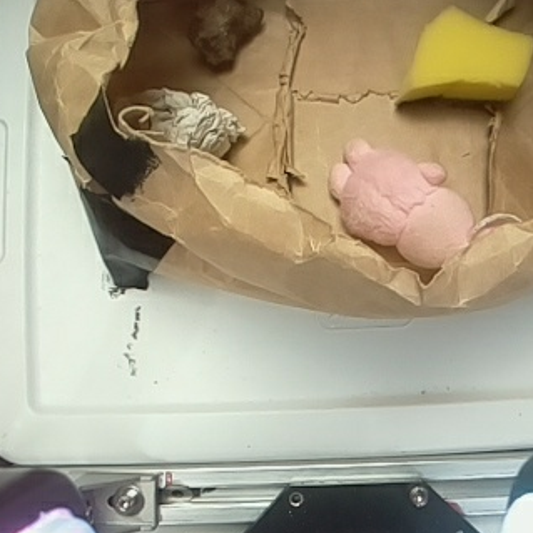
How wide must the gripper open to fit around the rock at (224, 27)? I'd estimate 0.030 m.
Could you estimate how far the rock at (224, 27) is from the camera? About 0.273 m.
